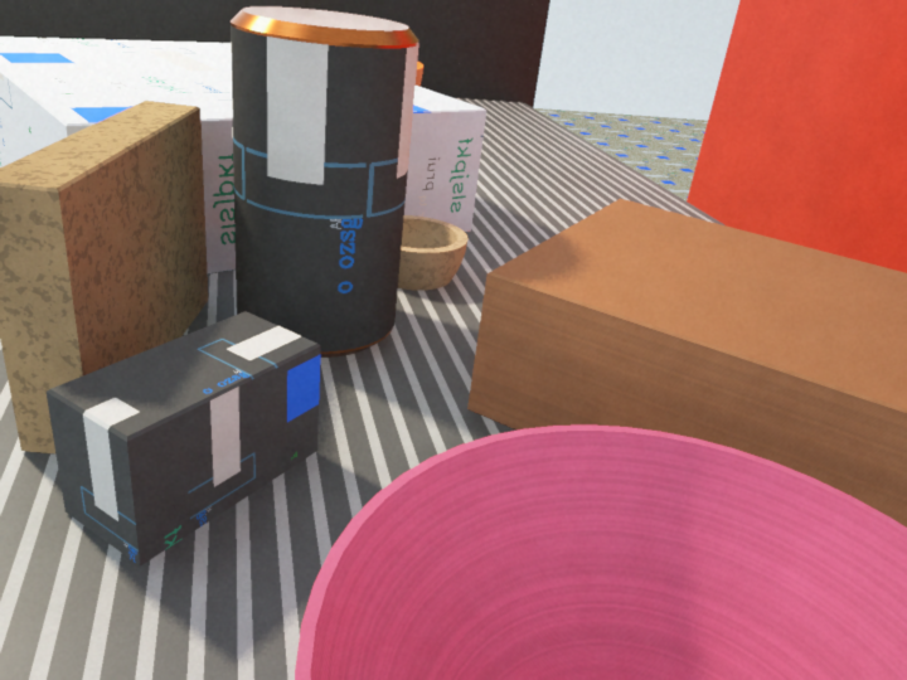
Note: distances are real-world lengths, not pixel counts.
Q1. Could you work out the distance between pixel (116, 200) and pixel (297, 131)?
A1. 63 mm

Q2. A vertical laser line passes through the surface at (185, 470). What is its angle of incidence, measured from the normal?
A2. 90 deg

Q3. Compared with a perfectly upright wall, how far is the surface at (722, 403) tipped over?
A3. 0 deg

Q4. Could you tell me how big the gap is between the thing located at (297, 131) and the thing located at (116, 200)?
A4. 17 mm

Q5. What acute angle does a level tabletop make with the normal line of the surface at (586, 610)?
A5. 38 deg

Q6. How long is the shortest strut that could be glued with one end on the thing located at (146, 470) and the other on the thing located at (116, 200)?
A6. 15 mm

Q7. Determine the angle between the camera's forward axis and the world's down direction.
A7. 63 deg

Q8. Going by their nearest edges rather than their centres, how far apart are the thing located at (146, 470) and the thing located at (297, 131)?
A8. 41 mm

